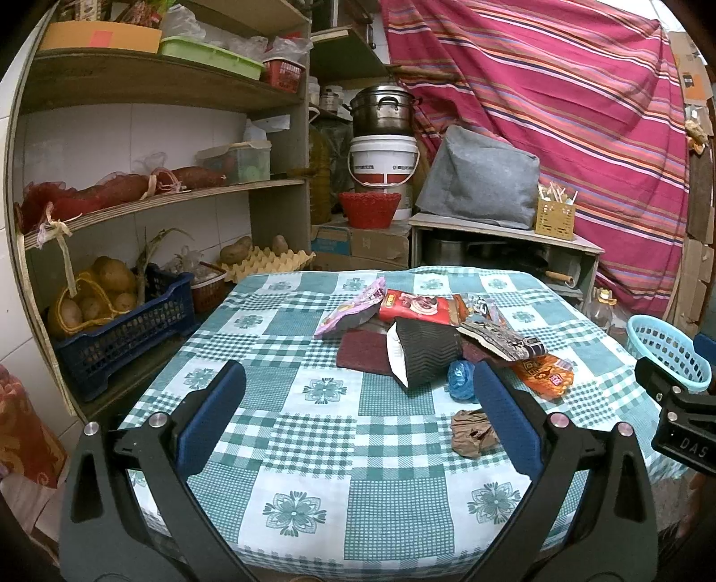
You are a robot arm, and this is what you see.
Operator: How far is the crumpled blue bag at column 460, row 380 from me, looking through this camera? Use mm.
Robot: around 259 millimetres
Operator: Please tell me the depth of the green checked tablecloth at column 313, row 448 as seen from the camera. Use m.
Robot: around 0.22 metres
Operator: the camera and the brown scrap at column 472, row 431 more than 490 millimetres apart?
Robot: no
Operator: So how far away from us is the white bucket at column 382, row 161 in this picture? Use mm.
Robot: around 1064 millimetres
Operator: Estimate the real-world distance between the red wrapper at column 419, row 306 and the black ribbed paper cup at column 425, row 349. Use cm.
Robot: around 8 centimetres
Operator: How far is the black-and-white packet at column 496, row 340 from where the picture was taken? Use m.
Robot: around 0.28 metres
